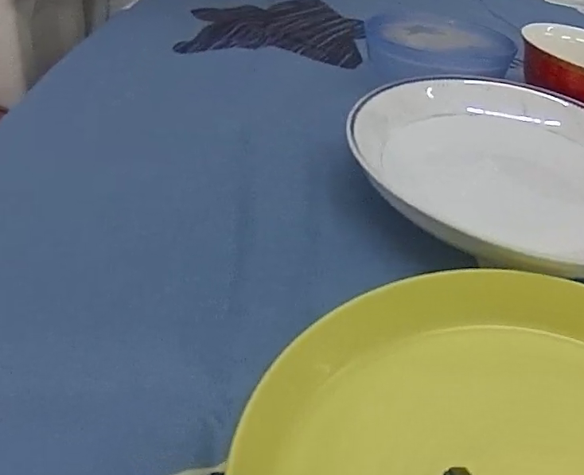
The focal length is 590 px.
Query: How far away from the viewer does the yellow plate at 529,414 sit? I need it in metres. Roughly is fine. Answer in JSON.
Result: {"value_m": 0.16}
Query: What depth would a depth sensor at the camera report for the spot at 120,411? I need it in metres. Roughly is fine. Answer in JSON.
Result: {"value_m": 0.18}
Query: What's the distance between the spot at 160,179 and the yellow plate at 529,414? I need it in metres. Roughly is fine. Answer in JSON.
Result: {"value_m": 0.21}
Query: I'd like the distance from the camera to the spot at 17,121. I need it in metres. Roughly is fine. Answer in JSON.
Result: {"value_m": 0.37}
